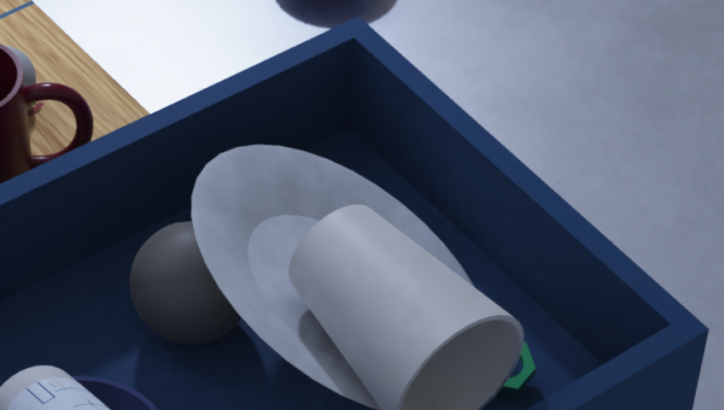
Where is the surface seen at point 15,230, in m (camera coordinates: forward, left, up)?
(1.236, 0.188, -0.014)

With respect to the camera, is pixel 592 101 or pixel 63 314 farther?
pixel 592 101

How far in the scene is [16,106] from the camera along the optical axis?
4.115 feet

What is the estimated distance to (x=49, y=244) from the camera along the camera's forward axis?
4.139 feet

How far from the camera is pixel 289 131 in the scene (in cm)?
133.6

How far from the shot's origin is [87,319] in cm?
125.6

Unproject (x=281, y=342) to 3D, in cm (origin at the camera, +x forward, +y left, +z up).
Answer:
(114.7, 4.1, -6.9)

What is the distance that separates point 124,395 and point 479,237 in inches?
9.21

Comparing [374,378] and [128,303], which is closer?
[374,378]

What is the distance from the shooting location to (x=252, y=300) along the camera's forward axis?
116.3 cm

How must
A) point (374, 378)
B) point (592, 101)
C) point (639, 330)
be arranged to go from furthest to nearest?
point (592, 101)
point (639, 330)
point (374, 378)

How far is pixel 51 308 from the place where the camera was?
1.261 meters

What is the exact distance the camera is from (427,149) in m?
1.304

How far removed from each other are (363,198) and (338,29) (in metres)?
0.107

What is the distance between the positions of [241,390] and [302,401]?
3.4cm

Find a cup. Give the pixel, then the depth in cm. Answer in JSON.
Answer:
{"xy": [403, 315], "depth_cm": 111.6}

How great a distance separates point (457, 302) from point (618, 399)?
104 mm

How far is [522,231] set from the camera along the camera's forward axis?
4.119 feet
